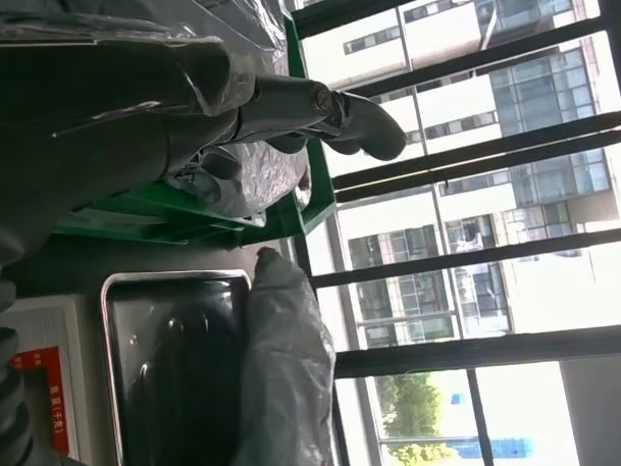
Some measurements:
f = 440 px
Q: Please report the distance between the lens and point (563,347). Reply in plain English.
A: Approximately 203.4 centimetres.
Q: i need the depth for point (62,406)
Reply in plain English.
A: Its depth is about 20.9 centimetres.
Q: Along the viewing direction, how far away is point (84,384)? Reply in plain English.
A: It's roughly 22.1 centimetres from the lens.
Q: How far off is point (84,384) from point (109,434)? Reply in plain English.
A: Around 3.2 centimetres, point to point.
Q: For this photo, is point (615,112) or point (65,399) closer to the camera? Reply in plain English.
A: Point (65,399), it seems.
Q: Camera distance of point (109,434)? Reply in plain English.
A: I'd say 22.8 centimetres.
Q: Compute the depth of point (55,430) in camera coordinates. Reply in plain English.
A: Depth: 20.4 centimetres.
